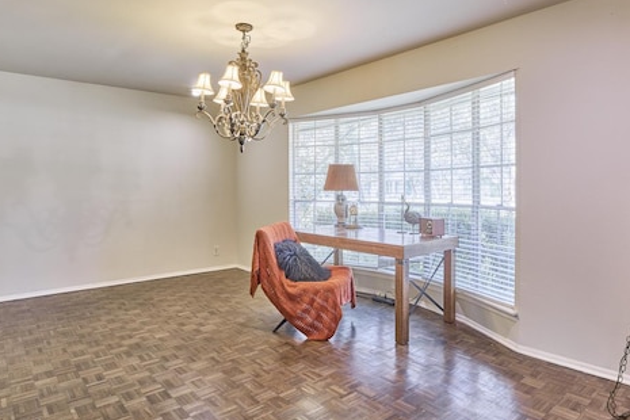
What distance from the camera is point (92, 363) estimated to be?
9.62 ft

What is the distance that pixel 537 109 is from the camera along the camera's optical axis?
2.95 meters

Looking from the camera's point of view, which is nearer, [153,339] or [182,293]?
[153,339]

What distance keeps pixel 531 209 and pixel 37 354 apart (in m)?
3.89

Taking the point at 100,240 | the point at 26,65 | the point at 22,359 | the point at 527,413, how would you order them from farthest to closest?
the point at 100,240 > the point at 26,65 > the point at 22,359 > the point at 527,413

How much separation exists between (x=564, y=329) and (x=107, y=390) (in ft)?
10.1

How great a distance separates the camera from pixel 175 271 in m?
5.70

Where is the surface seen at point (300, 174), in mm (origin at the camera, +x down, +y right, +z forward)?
(-483, -201, 5278)

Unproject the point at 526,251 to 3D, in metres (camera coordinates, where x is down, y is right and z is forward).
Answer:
(0.30, 1.58, 3.08)

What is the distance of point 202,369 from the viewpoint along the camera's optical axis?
2858mm

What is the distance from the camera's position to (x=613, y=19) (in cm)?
257

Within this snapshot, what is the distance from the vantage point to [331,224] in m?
5.08

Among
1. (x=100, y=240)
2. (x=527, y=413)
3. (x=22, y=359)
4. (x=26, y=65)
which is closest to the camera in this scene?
(x=527, y=413)

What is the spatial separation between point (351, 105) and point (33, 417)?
3.76m

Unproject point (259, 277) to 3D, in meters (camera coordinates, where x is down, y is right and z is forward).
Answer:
(0.56, -0.48, 3.45)

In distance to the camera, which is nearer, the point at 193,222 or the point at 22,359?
the point at 22,359

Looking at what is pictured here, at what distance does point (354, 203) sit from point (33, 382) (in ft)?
10.6

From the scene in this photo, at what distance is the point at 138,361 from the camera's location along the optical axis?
2983mm

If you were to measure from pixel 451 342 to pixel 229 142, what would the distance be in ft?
13.9

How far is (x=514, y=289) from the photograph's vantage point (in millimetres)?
3222

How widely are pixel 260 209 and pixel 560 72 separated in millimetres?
4002

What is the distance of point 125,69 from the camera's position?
432cm

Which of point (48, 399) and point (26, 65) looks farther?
point (26, 65)
